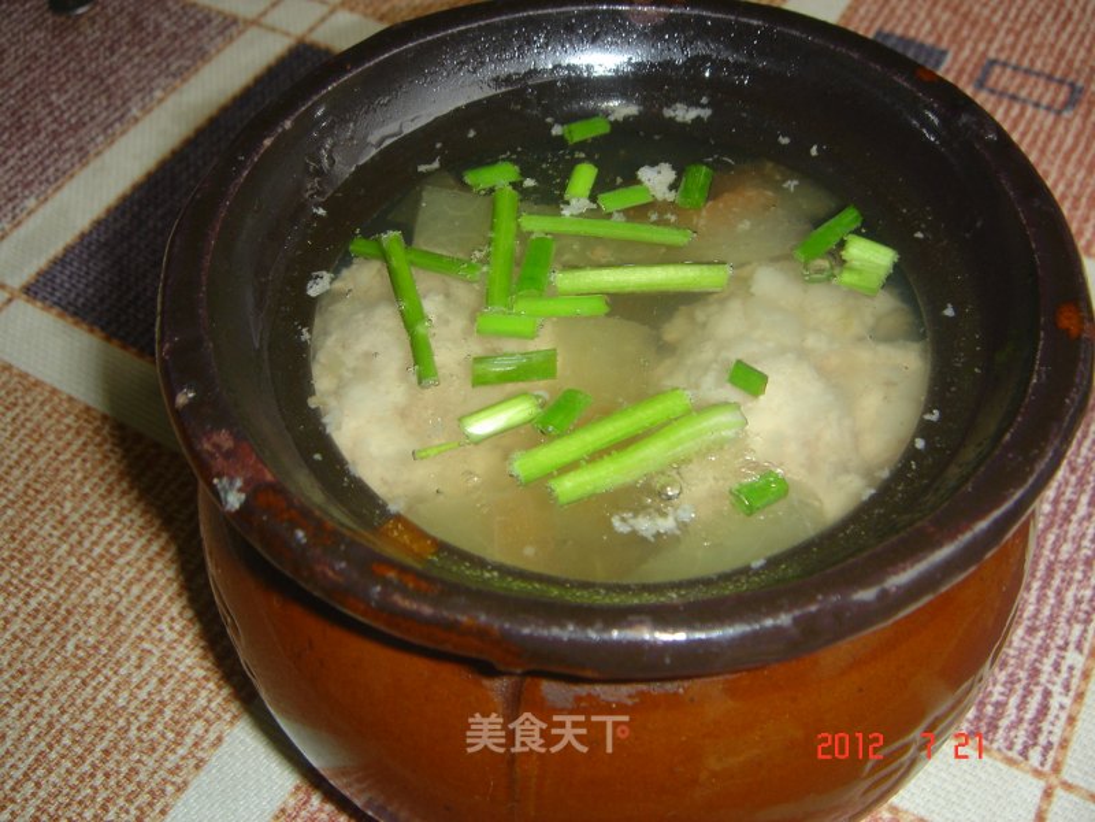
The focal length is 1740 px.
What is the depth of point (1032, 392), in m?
0.30
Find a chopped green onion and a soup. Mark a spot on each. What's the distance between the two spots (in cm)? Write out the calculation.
Chopped green onion: at (652, 454), depth ~ 33.1 cm
Soup: at (617, 367), depth ~ 34.8 cm
Difference in the image plane ~ 1.8 cm
Depth difference = 34.8 - 33.1 = 1.7 cm
Straight-line distance = sqrt(difference in the image plane**2 + depth difference**2) = sqrt(1.8**2 + 1.7**2) = 2.5 cm
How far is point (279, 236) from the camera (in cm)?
35.6
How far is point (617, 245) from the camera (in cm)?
37.0
